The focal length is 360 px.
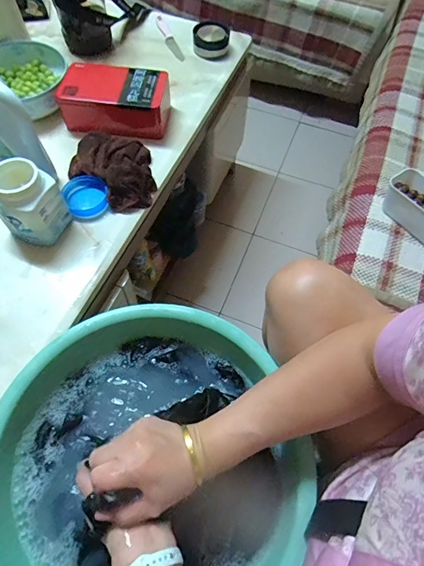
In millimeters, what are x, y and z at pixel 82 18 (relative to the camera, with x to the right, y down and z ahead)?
(-291, -594, 800)

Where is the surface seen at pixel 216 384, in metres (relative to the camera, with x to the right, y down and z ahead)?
(0.007, 0.154, 0.541)

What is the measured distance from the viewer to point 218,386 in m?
0.540

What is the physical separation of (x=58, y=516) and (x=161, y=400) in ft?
0.621

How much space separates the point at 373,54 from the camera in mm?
1197

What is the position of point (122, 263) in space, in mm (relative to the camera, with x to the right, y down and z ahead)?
(-159, -35, 632)

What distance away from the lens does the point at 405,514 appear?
0.254 m

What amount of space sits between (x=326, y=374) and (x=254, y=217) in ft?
2.951

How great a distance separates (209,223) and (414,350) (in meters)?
0.942

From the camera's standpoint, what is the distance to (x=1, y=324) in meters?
0.532

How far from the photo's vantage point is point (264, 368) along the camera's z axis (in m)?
0.496

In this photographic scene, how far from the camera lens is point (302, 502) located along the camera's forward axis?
42.3 centimetres

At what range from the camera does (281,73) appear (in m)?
1.364

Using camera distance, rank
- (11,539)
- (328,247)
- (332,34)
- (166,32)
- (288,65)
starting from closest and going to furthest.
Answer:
1. (11,539)
2. (328,247)
3. (166,32)
4. (332,34)
5. (288,65)

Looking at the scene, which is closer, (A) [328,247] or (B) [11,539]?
(B) [11,539]

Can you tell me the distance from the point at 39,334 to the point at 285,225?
877 millimetres

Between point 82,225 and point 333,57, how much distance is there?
113.3 cm

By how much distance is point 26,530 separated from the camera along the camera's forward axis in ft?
1.461

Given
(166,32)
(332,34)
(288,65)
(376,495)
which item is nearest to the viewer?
(376,495)

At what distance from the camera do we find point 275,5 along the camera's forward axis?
1.170 metres

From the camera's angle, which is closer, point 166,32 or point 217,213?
point 166,32

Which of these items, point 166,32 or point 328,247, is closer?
point 328,247

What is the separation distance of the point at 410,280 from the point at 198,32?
29.43 inches
